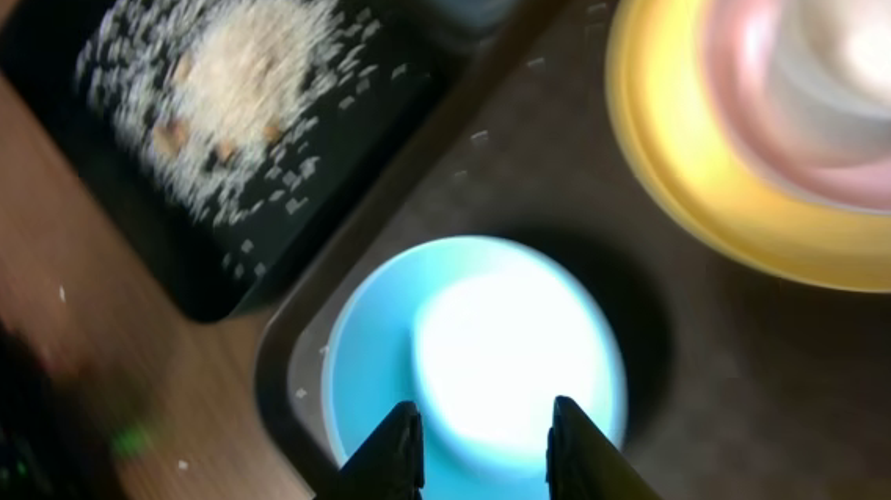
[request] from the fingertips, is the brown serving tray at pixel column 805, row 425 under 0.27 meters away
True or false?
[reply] true
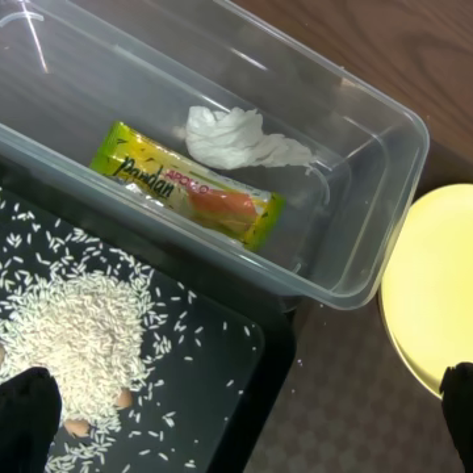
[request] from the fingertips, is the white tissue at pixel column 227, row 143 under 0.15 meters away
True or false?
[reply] false
